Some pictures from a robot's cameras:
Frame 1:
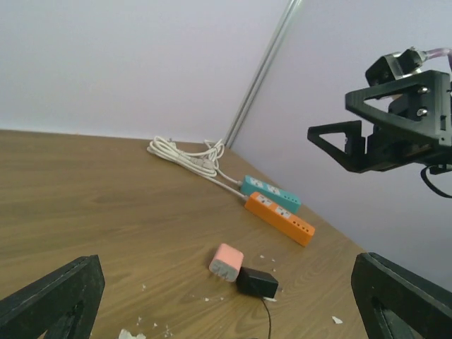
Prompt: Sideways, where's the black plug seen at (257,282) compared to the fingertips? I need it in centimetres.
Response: For the black plug seen at (257,282): 4.4 cm to the right.

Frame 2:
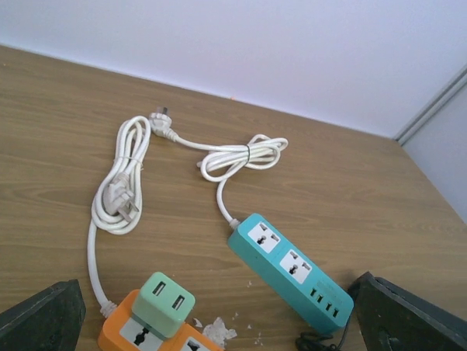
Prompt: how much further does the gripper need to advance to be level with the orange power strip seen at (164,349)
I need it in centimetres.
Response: It's 9.3 cm.

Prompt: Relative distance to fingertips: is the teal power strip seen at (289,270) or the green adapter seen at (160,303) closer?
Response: Closest is the green adapter.

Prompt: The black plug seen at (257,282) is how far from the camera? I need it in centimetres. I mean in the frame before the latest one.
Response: Estimated at 38.0 cm.

